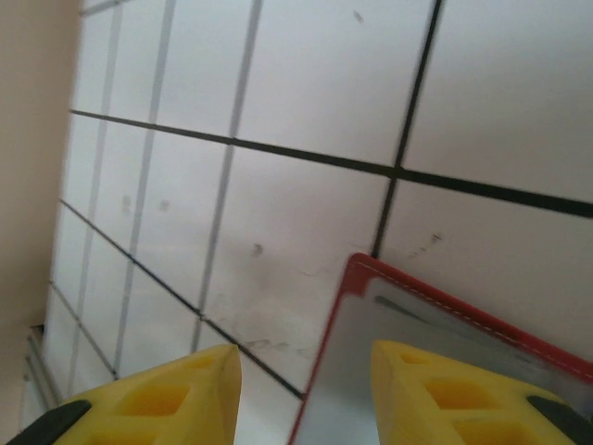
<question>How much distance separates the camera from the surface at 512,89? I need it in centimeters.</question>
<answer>Approximately 10.4 centimeters.</answer>
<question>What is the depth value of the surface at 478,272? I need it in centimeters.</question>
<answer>Approximately 10.9 centimeters.</answer>
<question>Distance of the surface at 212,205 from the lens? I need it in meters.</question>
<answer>0.206 meters or so.</answer>
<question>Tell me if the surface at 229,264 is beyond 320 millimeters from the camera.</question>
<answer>No</answer>
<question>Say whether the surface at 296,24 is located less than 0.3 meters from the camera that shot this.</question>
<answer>Yes</answer>
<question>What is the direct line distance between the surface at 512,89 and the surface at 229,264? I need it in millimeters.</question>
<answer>~145 millimeters</answer>
